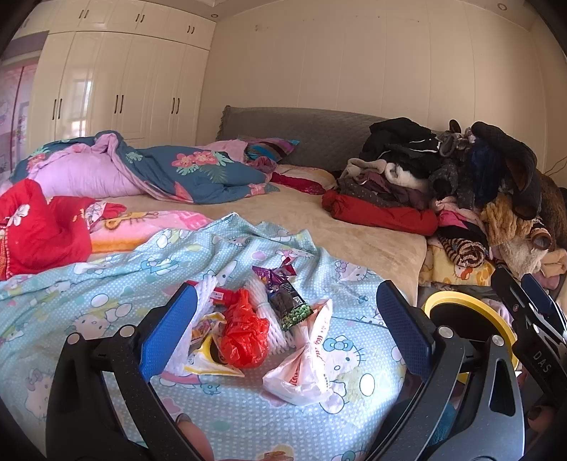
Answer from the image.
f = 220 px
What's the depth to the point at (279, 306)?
Approximately 0.301 meters
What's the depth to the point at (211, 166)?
Approximately 0.926 meters
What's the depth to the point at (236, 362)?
Approximately 0.213 meters
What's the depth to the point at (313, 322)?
Approximately 0.271 meters
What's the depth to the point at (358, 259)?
Approximately 0.581 meters
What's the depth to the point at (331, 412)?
Approximately 0.183 meters
